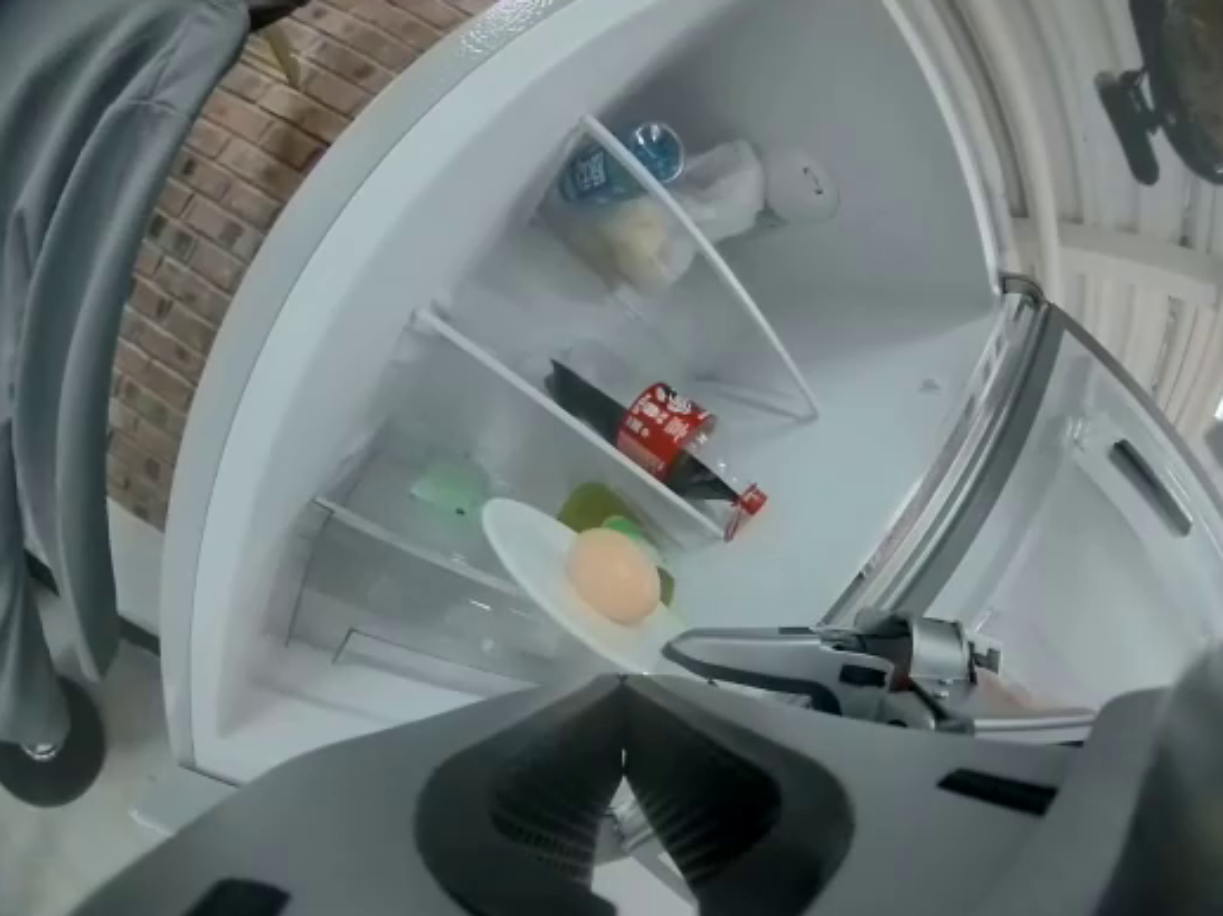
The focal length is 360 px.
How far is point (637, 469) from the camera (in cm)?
34.8
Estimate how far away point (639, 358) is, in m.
0.587
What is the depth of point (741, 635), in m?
0.166
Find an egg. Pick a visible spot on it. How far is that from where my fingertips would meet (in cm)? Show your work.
Where the fingertips would meet: at (649, 663), depth ≈ 11.0 cm
Egg: at (611, 571), depth ≈ 17.6 cm
Forward = object depth − fingertip depth = 17.6 − 11.0 = 6.6 cm
Right of the fingertips ≈ -1.5 cm
Down from the fingertips ≈ -1.7 cm
Distance = √(forward² + right² + down²) = √(6.6² + (-1.5)² + (-1.7)²) = 7.0 cm
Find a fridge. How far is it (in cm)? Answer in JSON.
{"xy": [952, 458], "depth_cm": 28.3}
